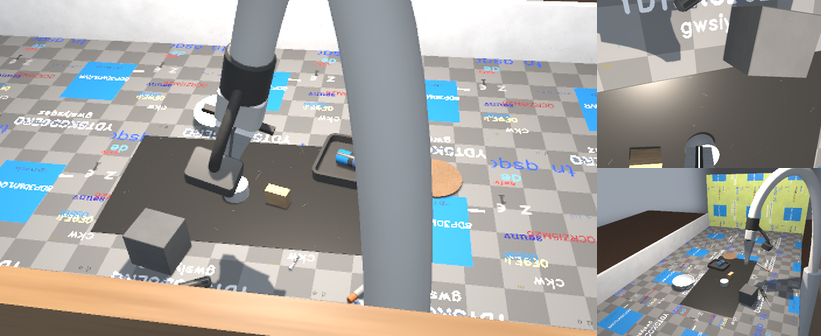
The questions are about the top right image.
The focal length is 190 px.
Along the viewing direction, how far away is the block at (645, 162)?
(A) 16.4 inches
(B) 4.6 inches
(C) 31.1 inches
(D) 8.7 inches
D
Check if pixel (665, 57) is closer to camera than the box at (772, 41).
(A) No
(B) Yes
A
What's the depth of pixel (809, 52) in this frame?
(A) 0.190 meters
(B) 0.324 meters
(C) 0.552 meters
A
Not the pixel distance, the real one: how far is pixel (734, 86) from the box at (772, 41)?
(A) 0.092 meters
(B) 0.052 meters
A
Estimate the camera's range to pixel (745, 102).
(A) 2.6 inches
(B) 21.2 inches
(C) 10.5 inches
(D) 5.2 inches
C
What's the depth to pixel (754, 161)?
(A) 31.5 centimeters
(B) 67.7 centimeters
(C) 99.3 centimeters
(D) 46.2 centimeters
A
